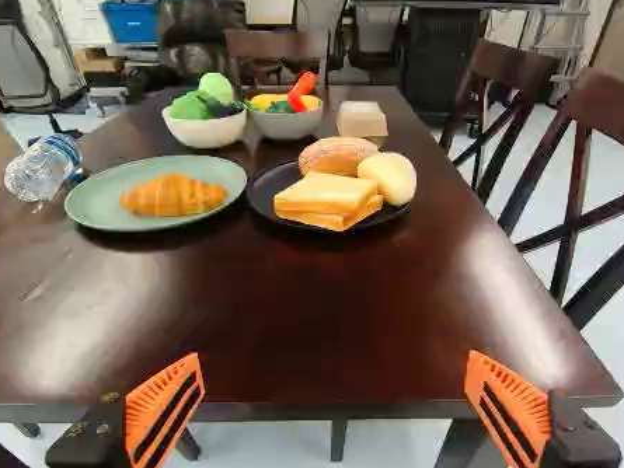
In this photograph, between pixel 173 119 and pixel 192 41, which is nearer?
pixel 173 119

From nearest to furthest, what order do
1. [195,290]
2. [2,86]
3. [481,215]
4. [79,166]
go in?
[195,290]
[481,215]
[79,166]
[2,86]

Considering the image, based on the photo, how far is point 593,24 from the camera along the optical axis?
3.736 m

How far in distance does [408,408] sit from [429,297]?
0.411 feet

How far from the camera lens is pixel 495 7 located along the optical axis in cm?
306.0

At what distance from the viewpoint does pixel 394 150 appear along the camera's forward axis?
2.320ft

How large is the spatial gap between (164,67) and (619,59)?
4.838m

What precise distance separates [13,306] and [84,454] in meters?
0.338

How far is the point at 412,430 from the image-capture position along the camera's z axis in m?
0.844

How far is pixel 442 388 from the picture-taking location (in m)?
0.244

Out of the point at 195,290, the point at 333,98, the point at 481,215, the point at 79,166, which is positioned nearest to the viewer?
the point at 195,290

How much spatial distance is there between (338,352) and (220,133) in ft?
1.817

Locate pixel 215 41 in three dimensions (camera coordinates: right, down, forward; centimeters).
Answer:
(-72.3, -143.7, 283.1)

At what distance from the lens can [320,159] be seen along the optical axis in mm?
557

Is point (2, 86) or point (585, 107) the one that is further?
point (2, 86)

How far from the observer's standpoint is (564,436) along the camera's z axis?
0.098m

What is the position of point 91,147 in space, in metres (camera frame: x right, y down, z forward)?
(-0.452, -0.172, 0.754)

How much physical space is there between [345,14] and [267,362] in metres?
3.685

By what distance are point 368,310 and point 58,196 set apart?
0.525 meters

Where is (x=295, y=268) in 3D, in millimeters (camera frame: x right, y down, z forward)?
(-19, 42, 389)

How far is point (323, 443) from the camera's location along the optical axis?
82.8cm

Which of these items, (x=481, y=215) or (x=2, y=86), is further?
(x=2, y=86)

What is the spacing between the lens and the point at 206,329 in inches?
12.30
